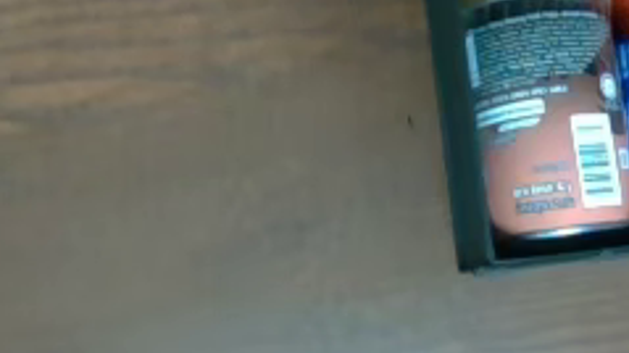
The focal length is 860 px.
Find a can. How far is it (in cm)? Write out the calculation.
Pixel: (538, 25)
Edge pixels: (476, 115), (620, 96)
Apparent size = √((620 − 476)² + (115 − 96)²) = 145 px
Real size ≈ 5.8 cm
Depth = focal length × real size / apparent size = 860 × 5.8 / 145 = 34.4 cm
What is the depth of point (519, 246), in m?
0.343
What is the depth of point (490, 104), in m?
0.344
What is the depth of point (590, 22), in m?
0.344
